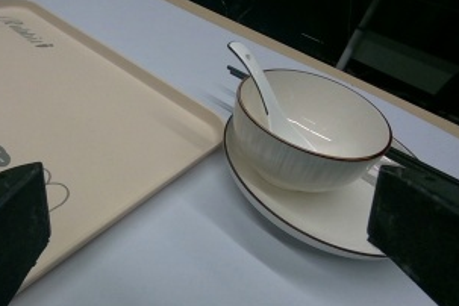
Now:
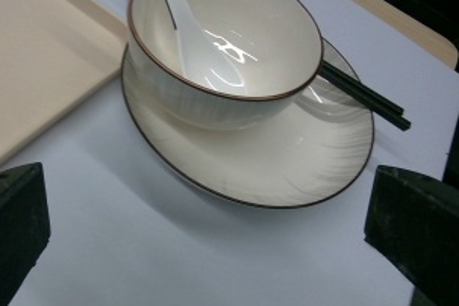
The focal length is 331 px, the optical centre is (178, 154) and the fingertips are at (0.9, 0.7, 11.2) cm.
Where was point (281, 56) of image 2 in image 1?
[352, 138]
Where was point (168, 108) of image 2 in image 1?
[262, 169]
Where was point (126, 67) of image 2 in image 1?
[228, 139]
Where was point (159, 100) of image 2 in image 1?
[256, 163]
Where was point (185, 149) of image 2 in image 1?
[277, 208]
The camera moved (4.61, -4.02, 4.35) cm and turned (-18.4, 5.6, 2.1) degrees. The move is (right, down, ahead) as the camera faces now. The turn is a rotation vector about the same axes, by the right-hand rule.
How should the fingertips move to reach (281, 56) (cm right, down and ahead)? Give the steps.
Same point in image 1: (352, 138)
Lens distortion: small
Corrected for the turn = (352, 138) rotated by (18.4, -5.6, -2.1) degrees = (320, 23)
Parallax in x = 320 - 281 = 39 px
Pixels from centre = 320 - 178 = 142 px
Depth = (focal length * move right - pixels from centre * move ahead) / parallax = (331 * 4.61 - 142 * 4.35) / 39 = (1525.91 - 617.7) / 39 = 908.21 / 39 = 23.3 cm
Right of the camera = (x - centre x) * depth / focal length = (281 - 178) * 23.3 / 331 = 7.3 cm
Down from the camera = (y - centre y) * depth / focal length = (56 - 154) * 23.3 / 331 = -6.9 cm
Offset = (right, down, depth) - fingertips = (7.3, -6.9, 23.3) - (0.9, 0.7, 11.2) = (6.4, -7.6, 12.1) cm
If I closed now, would that point be between the fingertips? no
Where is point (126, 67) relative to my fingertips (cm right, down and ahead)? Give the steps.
Same point in image 1: (228, 139)
Lens distortion: small
Corrected for the turn = (228, 139) rotated by (18.4, -5.6, -2.1) degrees = (195, 26)
Parallax in x = 195 - 126 = 69 px
Pixels from centre = 195 - 178 = 17 px
Depth = (focal length * move right - pixels from centre * move ahead) / parallax = (331 * 4.61 - 17 * 4.35) / 69 = (1525.91 - 73.95) / 69 = 1451.96 / 69 = 21.0 cm
Right of the camera = (x - centre x) * depth / focal length = (126 - 178) * 21.0 / 331 = -3.3 cm
Down from the camera = (y - centre y) * depth / focal length = (67 - 154) * 21.0 / 331 = -5.5 cm
Offset = (right, down, depth) - fingertips = (-3.3, -5.5, 21.0) - (0.9, 0.7, 11.2) = (-4.2, -6.2, 9.8) cm
If I closed now, would that point be between the fingertips? no
